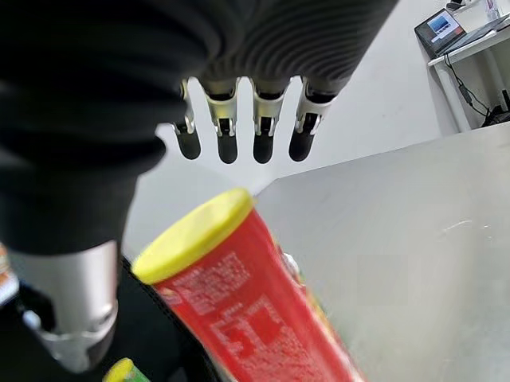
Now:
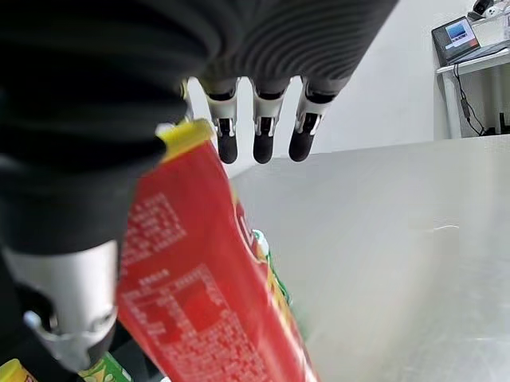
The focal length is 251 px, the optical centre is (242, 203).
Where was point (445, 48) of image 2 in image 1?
[432, 41]
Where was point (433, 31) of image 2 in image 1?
[415, 29]
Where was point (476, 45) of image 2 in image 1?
[462, 32]
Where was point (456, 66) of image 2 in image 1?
[446, 56]
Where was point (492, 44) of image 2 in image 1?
[478, 29]
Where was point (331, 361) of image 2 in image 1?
[377, 365]
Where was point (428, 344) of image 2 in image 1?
[462, 335]
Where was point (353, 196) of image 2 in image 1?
[368, 204]
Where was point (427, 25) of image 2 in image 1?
[409, 24]
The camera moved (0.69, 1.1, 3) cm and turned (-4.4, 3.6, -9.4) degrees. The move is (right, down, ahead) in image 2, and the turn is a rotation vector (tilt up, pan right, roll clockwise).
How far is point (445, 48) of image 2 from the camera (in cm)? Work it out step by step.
In image 1: (432, 41)
Lens distortion: small
Corrected for the turn = (432, 41) rotated by (4.4, -3.6, 9.4) degrees = (442, 54)
Parallax in y = 54 − 48 = 6 px, too small to triangulate
Depth ≈ 107.8 cm
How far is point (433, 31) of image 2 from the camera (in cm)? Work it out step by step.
In image 1: (415, 29)
Lens distortion: small
Corrected for the turn = (415, 29) rotated by (4.4, -3.6, 9.4) degrees = (428, 38)
Parallax in y = 38 − 31 = 7 px, too small to triangulate
Depth ≈ 107.4 cm
